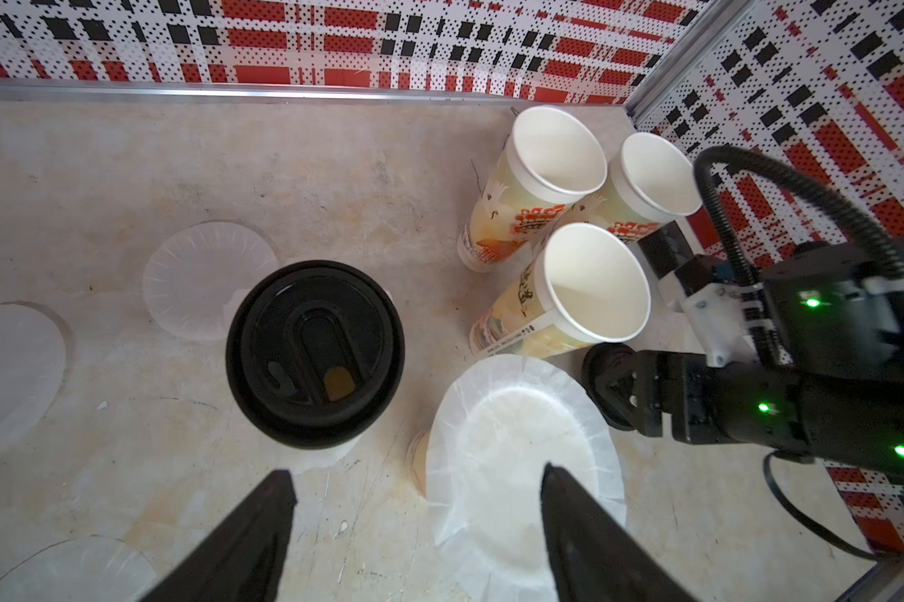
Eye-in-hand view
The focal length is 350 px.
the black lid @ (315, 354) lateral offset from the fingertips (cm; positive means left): +4.8
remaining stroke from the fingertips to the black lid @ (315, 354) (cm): 7.2
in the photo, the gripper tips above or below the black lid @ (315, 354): below
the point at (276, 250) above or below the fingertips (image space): above
